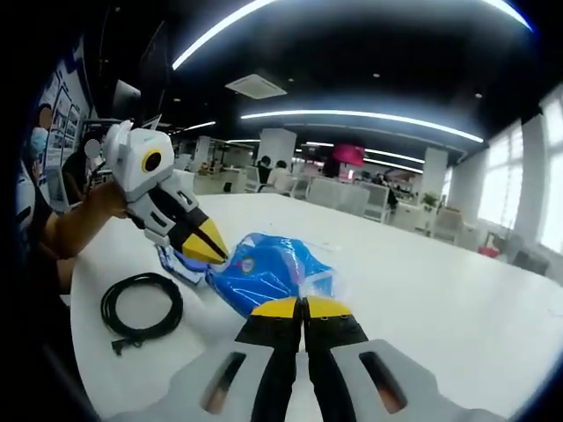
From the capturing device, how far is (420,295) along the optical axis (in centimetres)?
30.4

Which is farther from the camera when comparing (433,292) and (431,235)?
(431,235)

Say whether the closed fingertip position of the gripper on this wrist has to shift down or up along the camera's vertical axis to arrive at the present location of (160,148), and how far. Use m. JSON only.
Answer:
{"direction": "up", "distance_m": 0.123}

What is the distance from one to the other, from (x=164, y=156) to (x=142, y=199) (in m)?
0.053

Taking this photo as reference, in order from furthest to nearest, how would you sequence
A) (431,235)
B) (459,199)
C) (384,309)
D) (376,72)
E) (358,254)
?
1. (459,199)
2. (431,235)
3. (376,72)
4. (358,254)
5. (384,309)

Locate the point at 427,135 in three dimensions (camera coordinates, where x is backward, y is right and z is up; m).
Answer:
(-3.887, 3.472, 2.128)

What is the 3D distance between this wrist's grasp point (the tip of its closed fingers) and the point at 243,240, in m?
0.108

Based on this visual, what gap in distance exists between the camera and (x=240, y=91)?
315.4 cm

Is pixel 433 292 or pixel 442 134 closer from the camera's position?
pixel 433 292

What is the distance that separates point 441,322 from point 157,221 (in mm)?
446

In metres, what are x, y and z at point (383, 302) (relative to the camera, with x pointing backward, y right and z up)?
(-0.281, 0.147, -0.157)

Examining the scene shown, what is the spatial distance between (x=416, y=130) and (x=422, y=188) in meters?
1.805

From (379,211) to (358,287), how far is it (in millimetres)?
2331

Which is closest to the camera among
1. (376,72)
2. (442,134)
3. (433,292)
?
(433,292)

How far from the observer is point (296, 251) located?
168 millimetres

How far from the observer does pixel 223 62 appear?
2.221 m

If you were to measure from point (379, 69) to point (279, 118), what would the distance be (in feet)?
11.026

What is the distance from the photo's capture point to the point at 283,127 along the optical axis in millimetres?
5081

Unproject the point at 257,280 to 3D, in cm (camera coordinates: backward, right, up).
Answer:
(-15.8, -3.8, -6.0)

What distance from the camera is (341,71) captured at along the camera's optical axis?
7.464 ft

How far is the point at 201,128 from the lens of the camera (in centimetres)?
498.0

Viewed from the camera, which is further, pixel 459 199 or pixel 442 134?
pixel 459 199

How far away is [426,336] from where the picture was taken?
0.191 meters

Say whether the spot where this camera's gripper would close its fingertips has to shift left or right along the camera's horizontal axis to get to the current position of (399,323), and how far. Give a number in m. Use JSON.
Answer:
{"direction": "right", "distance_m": 0.146}

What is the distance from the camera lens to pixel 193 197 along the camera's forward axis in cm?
20.3

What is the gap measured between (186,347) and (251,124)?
572.7 centimetres

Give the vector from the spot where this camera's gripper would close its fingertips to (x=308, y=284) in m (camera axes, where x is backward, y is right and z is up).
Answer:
(-0.002, -0.005, 0.004)
